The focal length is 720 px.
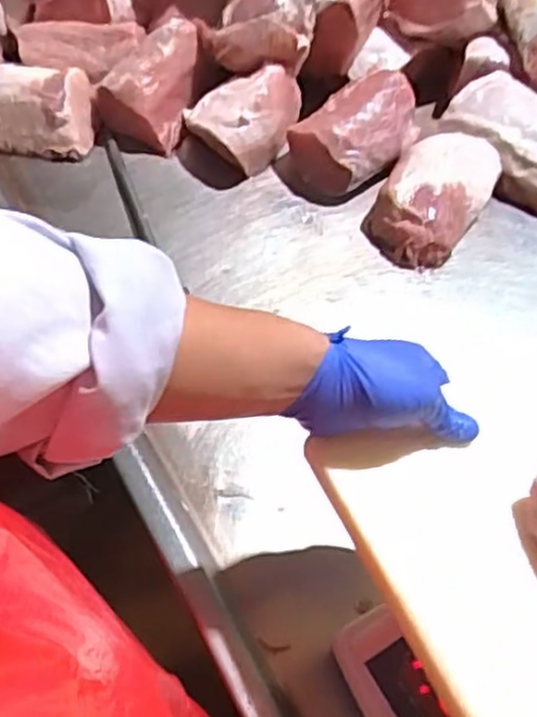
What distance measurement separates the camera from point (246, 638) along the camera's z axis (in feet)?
1.938

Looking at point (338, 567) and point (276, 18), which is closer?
point (338, 567)

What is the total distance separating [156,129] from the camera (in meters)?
0.949

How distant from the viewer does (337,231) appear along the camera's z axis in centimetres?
91.4

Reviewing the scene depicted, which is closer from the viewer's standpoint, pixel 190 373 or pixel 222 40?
pixel 190 373

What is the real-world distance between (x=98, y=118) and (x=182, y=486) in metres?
0.549

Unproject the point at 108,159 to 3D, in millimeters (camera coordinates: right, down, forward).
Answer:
(-208, -244, 959)

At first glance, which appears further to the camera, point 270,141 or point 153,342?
point 270,141

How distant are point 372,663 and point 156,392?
0.286 meters

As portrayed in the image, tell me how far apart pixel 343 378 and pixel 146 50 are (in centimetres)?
66.8

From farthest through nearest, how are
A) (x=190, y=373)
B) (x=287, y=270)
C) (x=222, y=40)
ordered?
(x=222, y=40) → (x=287, y=270) → (x=190, y=373)

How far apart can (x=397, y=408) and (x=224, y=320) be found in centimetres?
12.4

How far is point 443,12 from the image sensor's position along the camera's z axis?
1.040 meters

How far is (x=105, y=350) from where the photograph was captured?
0.362m

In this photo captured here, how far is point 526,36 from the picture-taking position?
3.355 ft

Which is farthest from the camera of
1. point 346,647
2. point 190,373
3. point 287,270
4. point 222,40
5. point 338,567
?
point 222,40

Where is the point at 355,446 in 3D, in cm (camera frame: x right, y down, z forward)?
(5.7, 6.2, 49.4)

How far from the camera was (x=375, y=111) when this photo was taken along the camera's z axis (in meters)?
0.961

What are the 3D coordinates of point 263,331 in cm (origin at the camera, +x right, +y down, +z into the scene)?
(-0.5, -1.3, 44.1)

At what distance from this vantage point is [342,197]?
938mm

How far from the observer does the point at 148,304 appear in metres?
0.377

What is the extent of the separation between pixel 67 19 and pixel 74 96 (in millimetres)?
102

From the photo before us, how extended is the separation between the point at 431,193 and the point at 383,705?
0.576 m
